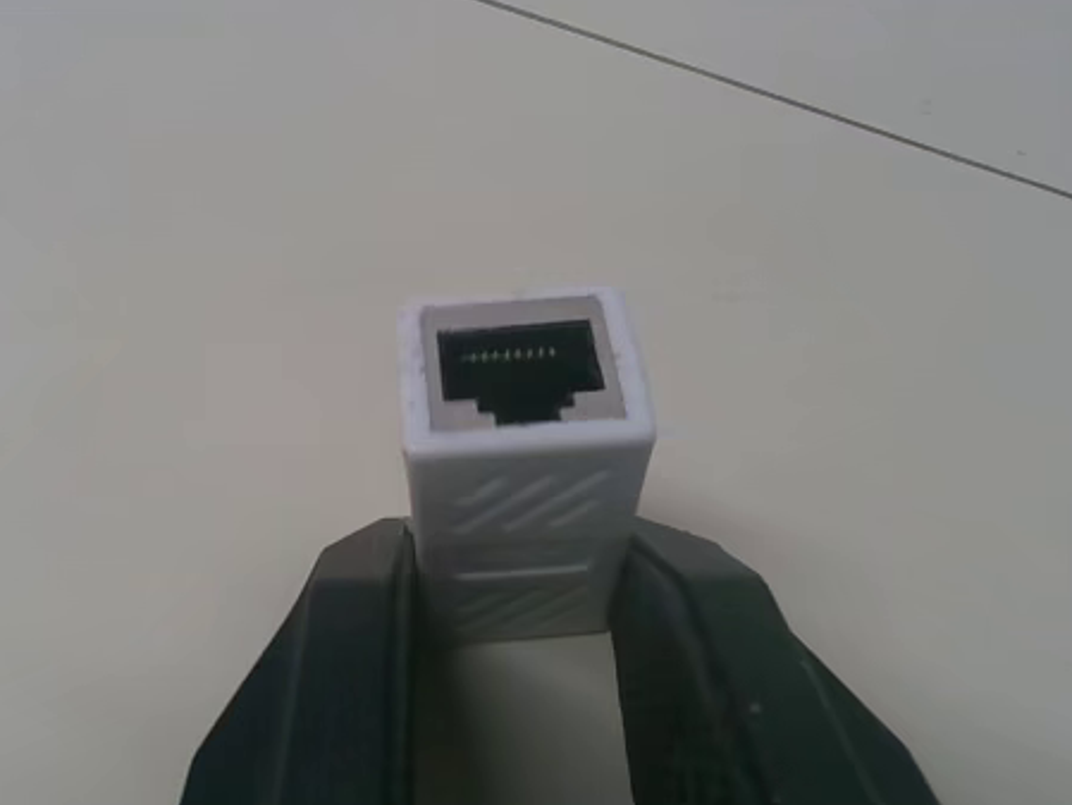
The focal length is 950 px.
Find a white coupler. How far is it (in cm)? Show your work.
Position in the image: (524, 457)
Opposite edges: (408, 478), (651, 455)
Span in pixels = sqrt((651 - 408)**2 + (478 - 455)**2) = 244 px
Physical span ~ 2.0 cm
Depth = focal length * physical span / span in pixels = 950 * 2.0 / 244 = 7.8 cm
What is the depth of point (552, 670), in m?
0.101
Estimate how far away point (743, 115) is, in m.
0.170
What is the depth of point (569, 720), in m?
0.099
